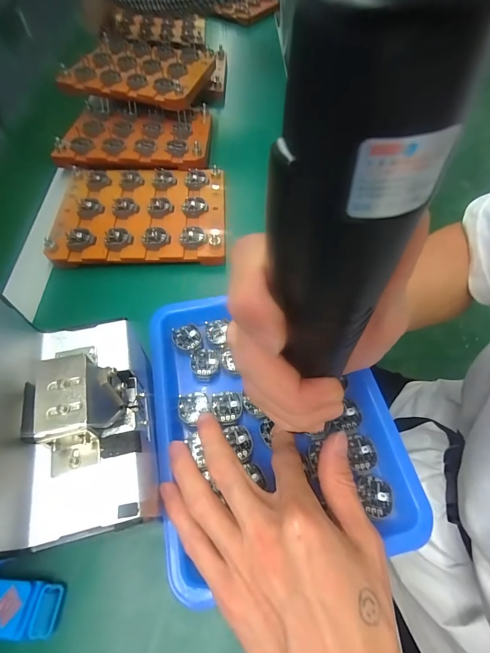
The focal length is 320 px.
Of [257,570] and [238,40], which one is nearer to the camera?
[257,570]

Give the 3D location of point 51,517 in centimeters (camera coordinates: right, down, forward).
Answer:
(-9.5, 9.3, 15.6)

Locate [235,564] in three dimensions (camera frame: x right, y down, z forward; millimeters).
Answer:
(-5, 124, 167)

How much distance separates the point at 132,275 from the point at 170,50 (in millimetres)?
417

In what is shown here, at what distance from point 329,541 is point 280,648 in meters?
0.05

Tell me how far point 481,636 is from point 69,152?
68.6cm

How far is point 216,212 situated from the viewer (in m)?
0.37

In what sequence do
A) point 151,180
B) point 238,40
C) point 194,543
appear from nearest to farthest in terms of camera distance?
point 194,543 → point 151,180 → point 238,40

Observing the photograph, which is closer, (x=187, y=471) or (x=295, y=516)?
(x=295, y=516)

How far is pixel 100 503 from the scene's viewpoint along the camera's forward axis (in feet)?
0.53

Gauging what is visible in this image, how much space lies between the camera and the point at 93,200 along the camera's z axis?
0.38 m

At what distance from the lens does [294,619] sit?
5.85 inches

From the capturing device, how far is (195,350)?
0.930 ft

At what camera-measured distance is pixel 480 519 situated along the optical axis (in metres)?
0.26

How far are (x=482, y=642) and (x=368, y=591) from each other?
0.905ft

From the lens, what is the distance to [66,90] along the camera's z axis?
0.47 m

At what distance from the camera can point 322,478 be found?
19.9 cm

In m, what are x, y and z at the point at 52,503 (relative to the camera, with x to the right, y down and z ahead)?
(-0.096, 0.088, 0.159)

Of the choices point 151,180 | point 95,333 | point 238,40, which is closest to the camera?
point 95,333

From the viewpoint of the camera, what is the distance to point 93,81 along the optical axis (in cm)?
45.7

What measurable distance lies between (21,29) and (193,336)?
6.621ft

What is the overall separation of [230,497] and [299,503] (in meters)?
0.04
